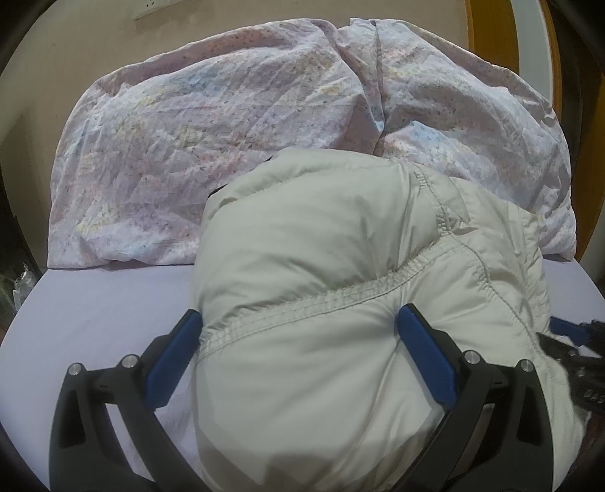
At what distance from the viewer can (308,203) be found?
0.112m

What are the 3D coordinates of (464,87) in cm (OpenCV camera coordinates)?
(22.7, -22.1, 20.3)

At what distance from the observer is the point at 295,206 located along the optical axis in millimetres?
112

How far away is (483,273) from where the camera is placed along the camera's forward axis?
100 mm

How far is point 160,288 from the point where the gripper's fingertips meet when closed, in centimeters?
18.4

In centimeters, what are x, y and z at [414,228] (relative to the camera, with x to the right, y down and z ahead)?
(6.4, -1.0, 12.0)

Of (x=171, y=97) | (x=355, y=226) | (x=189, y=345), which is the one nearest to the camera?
(x=189, y=345)

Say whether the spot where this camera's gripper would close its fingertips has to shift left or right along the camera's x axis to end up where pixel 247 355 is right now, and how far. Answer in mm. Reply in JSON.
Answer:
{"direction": "left", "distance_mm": 22}

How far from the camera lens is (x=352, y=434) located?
0.216ft

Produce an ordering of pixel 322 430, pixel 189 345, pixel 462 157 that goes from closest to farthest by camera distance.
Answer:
pixel 322 430, pixel 189 345, pixel 462 157

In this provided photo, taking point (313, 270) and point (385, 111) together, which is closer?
point (313, 270)

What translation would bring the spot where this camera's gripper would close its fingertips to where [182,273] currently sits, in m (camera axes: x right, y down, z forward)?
(-0.140, -0.004, 0.116)

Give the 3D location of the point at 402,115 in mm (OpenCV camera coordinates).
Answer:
(136, -176, 256)

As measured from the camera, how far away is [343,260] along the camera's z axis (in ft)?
0.346

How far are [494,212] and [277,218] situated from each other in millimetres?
166

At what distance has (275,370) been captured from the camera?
0.081 meters

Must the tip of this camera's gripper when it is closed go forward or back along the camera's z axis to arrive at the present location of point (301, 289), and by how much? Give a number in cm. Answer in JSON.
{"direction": "back", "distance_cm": 3.1}

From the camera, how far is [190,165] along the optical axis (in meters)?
0.225

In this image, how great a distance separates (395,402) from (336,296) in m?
0.055

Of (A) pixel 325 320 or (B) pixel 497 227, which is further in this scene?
(B) pixel 497 227

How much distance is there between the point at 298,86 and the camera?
22.8cm

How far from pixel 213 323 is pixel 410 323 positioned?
0.090 metres

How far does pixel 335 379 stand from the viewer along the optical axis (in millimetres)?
82

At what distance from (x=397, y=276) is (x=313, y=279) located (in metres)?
0.046

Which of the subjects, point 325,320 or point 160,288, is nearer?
point 325,320

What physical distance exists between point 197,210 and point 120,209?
0.122 m

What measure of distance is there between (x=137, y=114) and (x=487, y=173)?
476 millimetres
